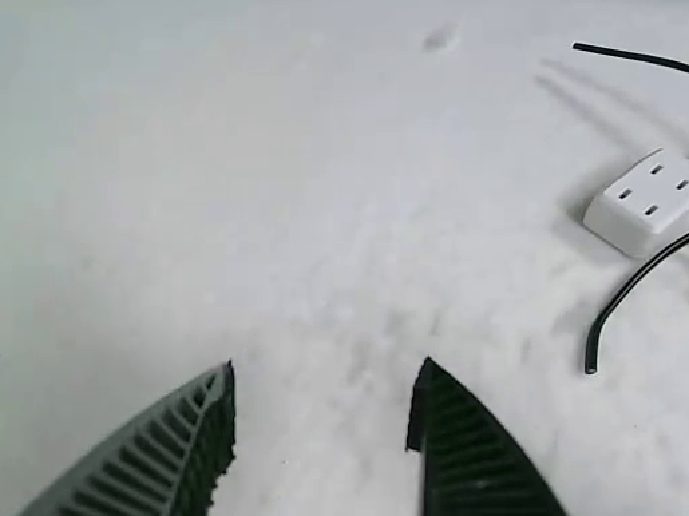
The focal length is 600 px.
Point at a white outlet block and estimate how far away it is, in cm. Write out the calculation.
Pixel: (638, 214)
Edges: (626, 174), (673, 236)
Size in pixels = √((673 - 626)² + (236 - 174)²) = 78 px
Real size ≈ 3.1 cm
Depth = focal length × real size / size in pixels = 600 × 3.1 / 78 = 23.8 cm
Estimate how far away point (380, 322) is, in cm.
24.6
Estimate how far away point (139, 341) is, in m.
0.25
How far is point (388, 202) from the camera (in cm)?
28.2
